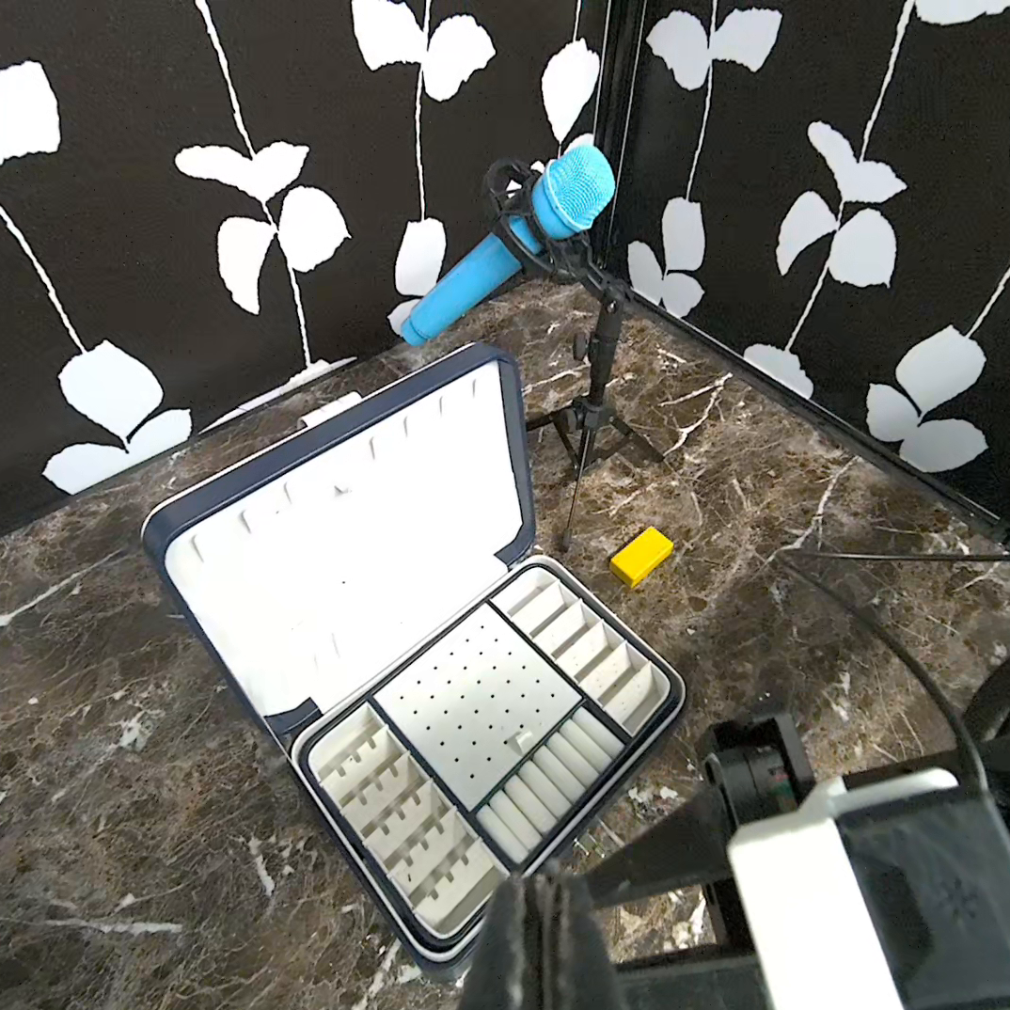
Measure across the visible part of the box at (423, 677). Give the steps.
Physical size ≈ 23.4 cm
Opposite edges: (286, 750), (589, 591)
Size in pixels = sqrt((589 - 286)^2 + (750 - 591)^2) = 342 px
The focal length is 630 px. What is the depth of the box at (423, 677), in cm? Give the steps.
Depth = focal length * physical size / size in pixels = 630 * 23.4 / 342 = 43.1 cm
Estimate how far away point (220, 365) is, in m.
0.652
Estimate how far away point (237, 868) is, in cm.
42.6
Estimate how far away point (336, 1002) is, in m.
0.387
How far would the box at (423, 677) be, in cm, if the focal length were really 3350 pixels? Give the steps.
Depth = focal length * physical size / size in pixels = 3350 * 23.4 / 342 = 229.2 cm
